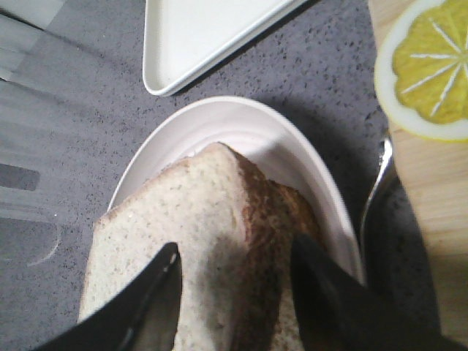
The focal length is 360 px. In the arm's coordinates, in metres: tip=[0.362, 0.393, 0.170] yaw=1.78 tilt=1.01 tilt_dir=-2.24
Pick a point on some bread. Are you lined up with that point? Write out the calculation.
Bread: at (232, 221)
Going straight down, the gripper lands at: (245, 266)
Offset right in the image ≈ -0.007 m
Offset up in the image ≈ 0.016 m
Image right, in the arm's axes = (cos(yaw), sin(yaw)) = (cos(1.78), sin(1.78)) = (-0.208, 0.978)
Image up, in the arm's axes = (-sin(yaw), cos(yaw)) = (-0.978, -0.208)
Move = offset right × image right + offset up × image up = -0.007 × (-0.208, 0.978) + 0.016 × (-0.978, -0.208) = (-0.014, -0.010) m
Target = tip + move = (0.362, 0.393) + (-0.014, -0.010) = (0.348, 0.383) m
Distance to move = √((-0.014)² + (-0.010)²) = 0.017 m
Lined up (within 0.02 m)? 0.017 < 0.02, so yes
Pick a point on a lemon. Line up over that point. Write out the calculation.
Lemon: at (421, 63)
Going straight down, the gripper lands at: (245, 266)
Offset right in the image ≈ 0.054 m
Offset up in the image ≈ 0.066 m
Image right, in the arm's axes = (cos(yaw), sin(yaw)) = (cos(1.78), sin(1.78)) = (-0.208, 0.978)
Image up, in the arm's axes = (-sin(yaw), cos(yaw)) = (-0.978, -0.208)
Move = offset right × image right + offset up × image up = 0.054 × (-0.208, 0.978) + 0.066 × (-0.978, -0.208) = (-0.076, 0.039) m
Target = tip + move = (0.362, 0.393) + (-0.076, 0.039) = (0.286, 0.432) m
Distance to move = √((-0.076)² + 0.039²) = 0.085 m
Lined up before moving (within 0.02 m)? 0.085 ≥ 0.02, so no
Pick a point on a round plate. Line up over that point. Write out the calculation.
Round plate: at (244, 123)
Going straight down, the gripper lands at: (245, 266)
Offset right in the image ≈ -0.032 m
Offset up in the image ≈ 0.075 m
Image right, in the arm's axes = (cos(yaw), sin(yaw)) = (cos(1.78), sin(1.78)) = (-0.208, 0.978)
Image up, in the arm's axes = (-sin(yaw), cos(yaw)) = (-0.978, -0.208)
Move = offset right × image right + offset up × image up = -0.032 × (-0.208, 0.978) + 0.075 × (-0.978, -0.208) = (-0.067, -0.047) m
Target = tip + move = (0.362, 0.393) + (-0.067, -0.047) = (0.295, 0.346) m
Distance to move = √((-0.067)² + (-0.047)²) = 0.082 m
Lined up before moving (within 0.02 m)? 0.082 ≥ 0.02, so no
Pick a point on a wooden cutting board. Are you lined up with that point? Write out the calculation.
Wooden cutting board: at (433, 167)
Going straight down, the gripper lands at: (245, 266)
Offset right in the image ≈ 0.050 m
Offset up in the image ≈ 0.029 m
Image right, in the arm's axes = (cos(yaw), sin(yaw)) = (cos(1.78), sin(1.78)) = (-0.208, 0.978)
Image up, in the arm's axes = (-sin(yaw), cos(yaw)) = (-0.978, -0.208)
Move = offset right × image right + offset up × image up = 0.050 × (-0.208, 0.978) + 0.029 × (-0.978, -0.208) = (-0.039, 0.043) m
Target = tip + move = (0.362, 0.393) + (-0.039, 0.043) = (0.323, 0.436) m
Distance to move = √((-0.039)² + 0.043²) = 0.058 m
Lined up (within 0.02 m)? 0.058 ≥ 0.02, so no
